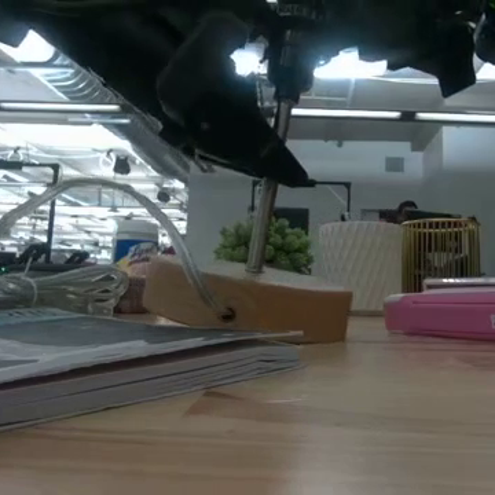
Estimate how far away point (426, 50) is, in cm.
38.7
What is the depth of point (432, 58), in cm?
40.7
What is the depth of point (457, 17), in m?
0.311
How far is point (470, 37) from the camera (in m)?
0.419
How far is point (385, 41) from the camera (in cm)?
36.9
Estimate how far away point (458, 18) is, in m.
0.313
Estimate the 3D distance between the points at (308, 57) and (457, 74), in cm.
14.9
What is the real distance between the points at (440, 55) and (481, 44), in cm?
6.1
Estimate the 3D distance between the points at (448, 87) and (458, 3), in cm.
15.1
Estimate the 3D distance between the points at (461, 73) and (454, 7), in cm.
14.3
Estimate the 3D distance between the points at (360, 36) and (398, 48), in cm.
3.4
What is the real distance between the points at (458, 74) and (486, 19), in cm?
5.1
